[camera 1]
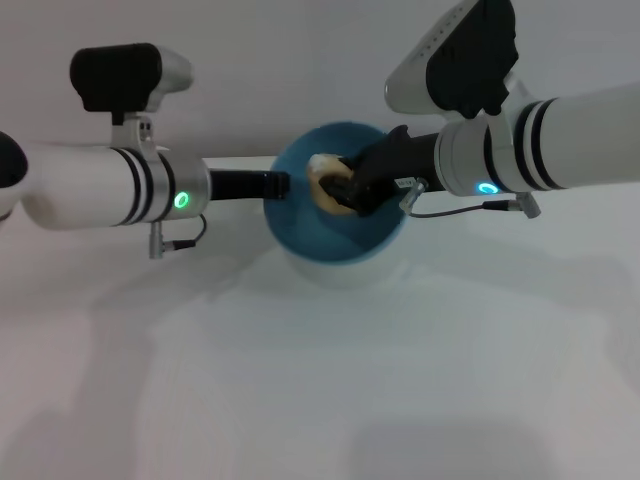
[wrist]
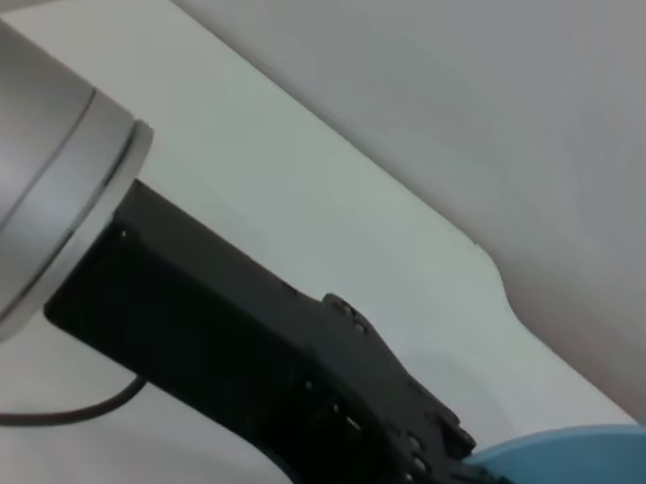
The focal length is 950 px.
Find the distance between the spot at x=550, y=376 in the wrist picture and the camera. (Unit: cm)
From where the picture was taken, the spot at x=550, y=376 in the wrist picture is about 45.3 cm away.
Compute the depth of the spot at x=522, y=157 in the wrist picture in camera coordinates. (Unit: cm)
Judging by eye, the spot at x=522, y=157 in the wrist picture is 47.2 cm from the camera.
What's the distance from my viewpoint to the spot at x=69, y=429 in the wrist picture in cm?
The camera sees the spot at x=69, y=429 in the wrist picture at a depth of 41.7 cm.
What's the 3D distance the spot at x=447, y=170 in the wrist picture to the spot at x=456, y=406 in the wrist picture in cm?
The straight-line distance between the spot at x=447, y=170 in the wrist picture and the spot at x=456, y=406 in the wrist picture is 14.6 cm.
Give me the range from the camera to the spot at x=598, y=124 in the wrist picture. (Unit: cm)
The depth of the spot at x=598, y=124 in the wrist picture is 42.4 cm.
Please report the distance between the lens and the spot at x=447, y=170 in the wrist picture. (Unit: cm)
From the lens, the spot at x=447, y=170 in the wrist picture is about 52.6 cm away.
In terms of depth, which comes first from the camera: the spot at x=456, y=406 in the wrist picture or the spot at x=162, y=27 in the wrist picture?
In the comparison between the spot at x=456, y=406 in the wrist picture and the spot at x=162, y=27 in the wrist picture, the closer to the camera is the spot at x=456, y=406 in the wrist picture.
